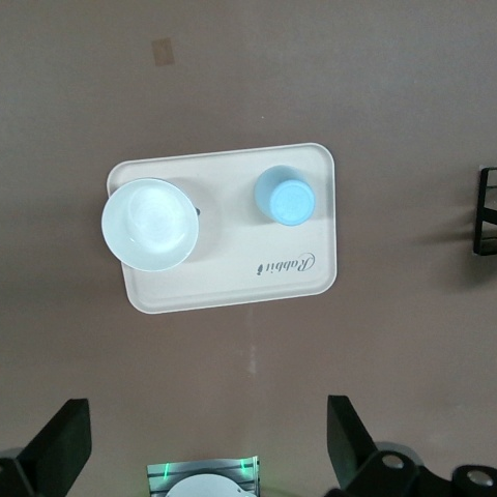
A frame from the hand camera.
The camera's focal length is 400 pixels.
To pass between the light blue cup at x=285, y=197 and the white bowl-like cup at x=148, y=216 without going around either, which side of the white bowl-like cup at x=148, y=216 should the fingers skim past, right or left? Right
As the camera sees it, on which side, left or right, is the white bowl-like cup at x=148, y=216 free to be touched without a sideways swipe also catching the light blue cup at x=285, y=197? Left
